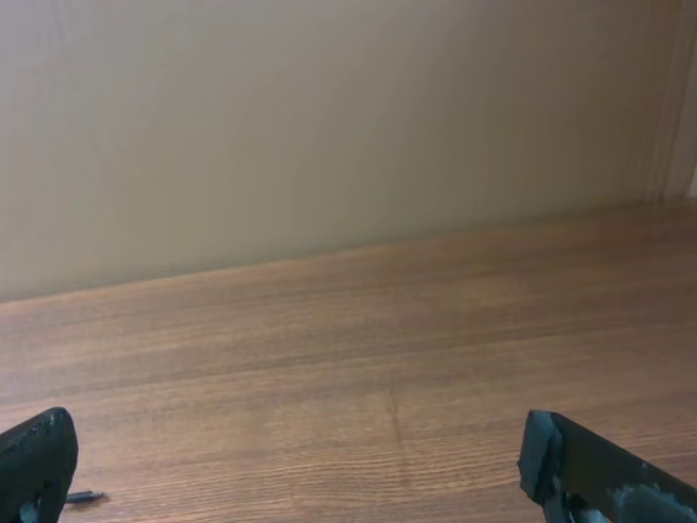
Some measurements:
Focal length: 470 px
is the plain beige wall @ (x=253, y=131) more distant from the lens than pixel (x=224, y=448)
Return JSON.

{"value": true}

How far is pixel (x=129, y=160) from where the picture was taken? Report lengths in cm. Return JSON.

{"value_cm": 56.2}

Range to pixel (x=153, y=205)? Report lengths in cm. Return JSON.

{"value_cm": 59.1}

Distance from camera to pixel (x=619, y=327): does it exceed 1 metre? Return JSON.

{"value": false}

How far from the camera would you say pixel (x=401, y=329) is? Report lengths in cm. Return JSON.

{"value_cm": 46.2}

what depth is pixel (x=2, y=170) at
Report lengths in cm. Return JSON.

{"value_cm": 54.4}

